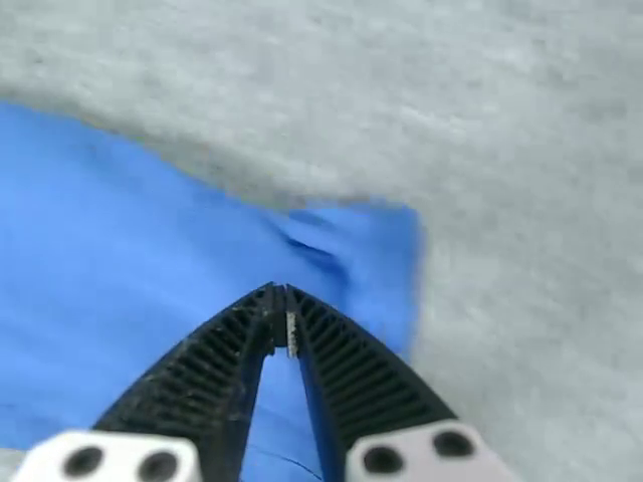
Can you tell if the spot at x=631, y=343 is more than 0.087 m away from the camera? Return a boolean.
true
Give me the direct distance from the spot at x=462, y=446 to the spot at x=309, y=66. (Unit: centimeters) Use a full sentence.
As the crow flies, the spot at x=462, y=446 to the spot at x=309, y=66 is 14.2 cm.
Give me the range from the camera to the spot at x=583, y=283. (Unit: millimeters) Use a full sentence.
In this image, the depth of the spot at x=583, y=283 is roughly 201 mm.
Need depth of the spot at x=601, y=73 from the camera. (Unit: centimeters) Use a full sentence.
From the viewpoint of this photo, the spot at x=601, y=73 is 18.0 cm away.
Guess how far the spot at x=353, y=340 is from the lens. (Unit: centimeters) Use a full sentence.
The range from the camera to the spot at x=353, y=340 is 10.8 cm.
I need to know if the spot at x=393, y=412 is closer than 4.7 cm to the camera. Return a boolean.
false
